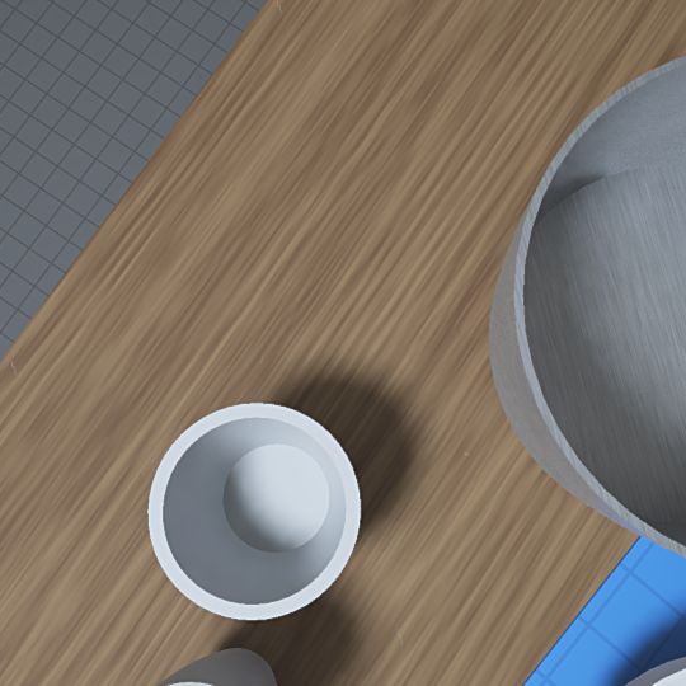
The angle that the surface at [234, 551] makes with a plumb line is 17°.
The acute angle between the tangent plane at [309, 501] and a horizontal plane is 0°.
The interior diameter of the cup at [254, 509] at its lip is 58 millimetres.
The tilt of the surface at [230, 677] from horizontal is 86°.
